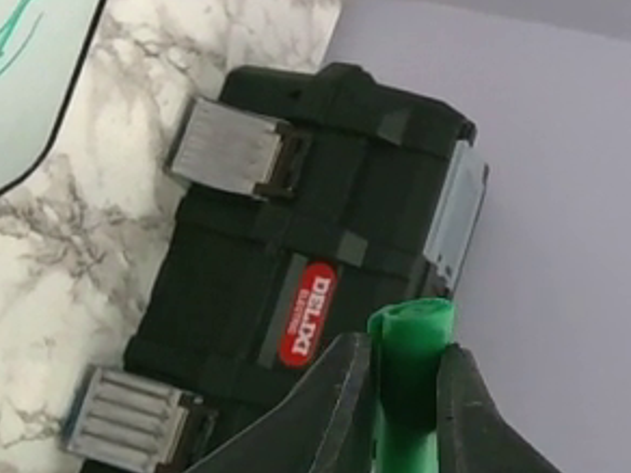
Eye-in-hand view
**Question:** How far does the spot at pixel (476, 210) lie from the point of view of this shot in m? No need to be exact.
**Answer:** 0.78 m, roughly.

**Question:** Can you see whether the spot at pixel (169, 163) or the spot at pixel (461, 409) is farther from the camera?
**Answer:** The spot at pixel (169, 163), it's more distant.

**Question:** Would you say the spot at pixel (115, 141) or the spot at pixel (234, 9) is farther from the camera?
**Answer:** The spot at pixel (234, 9) is deeper.

